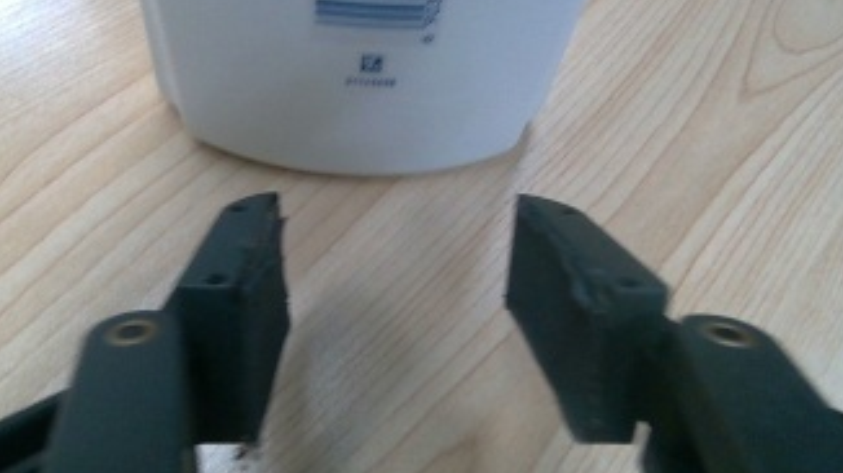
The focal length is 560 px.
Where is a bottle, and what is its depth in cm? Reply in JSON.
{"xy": [355, 52], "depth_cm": 11.2}
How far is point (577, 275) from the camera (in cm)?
8.1
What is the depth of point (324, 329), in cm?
12.9
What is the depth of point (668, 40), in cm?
18.1
